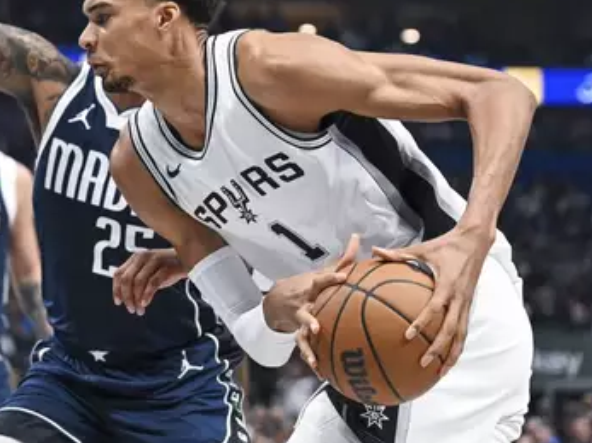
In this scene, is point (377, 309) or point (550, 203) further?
point (550, 203)

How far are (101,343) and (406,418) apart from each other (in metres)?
1.24

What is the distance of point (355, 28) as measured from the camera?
28.7 m

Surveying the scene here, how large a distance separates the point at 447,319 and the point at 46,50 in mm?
2291

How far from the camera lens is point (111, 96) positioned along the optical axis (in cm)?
469

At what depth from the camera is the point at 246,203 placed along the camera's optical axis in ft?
12.1

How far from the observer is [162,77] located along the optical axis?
3718 millimetres

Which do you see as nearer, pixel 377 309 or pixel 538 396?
pixel 377 309

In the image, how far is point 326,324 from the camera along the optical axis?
3280 millimetres

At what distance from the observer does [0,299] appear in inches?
253

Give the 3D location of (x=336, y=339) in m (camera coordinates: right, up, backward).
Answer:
(0.08, -0.24, -3.26)

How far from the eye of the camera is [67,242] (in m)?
4.61

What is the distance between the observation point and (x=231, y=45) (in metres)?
3.68

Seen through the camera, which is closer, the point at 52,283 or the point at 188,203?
the point at 188,203

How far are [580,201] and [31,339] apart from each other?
1329 centimetres

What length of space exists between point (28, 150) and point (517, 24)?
32.3 ft

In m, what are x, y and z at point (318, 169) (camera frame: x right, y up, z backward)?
(0.05, 0.12, -3.62)

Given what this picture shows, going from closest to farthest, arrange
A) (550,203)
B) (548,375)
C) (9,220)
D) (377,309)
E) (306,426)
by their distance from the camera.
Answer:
1. (377,309)
2. (306,426)
3. (9,220)
4. (548,375)
5. (550,203)

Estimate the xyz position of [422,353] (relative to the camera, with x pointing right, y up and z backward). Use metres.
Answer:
(0.25, -0.26, -3.19)

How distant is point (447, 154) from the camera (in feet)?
89.4

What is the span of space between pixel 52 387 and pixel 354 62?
5.00 feet

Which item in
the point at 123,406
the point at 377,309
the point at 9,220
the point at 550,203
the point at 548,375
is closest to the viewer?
the point at 377,309

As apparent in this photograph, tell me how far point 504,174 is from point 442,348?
41 centimetres
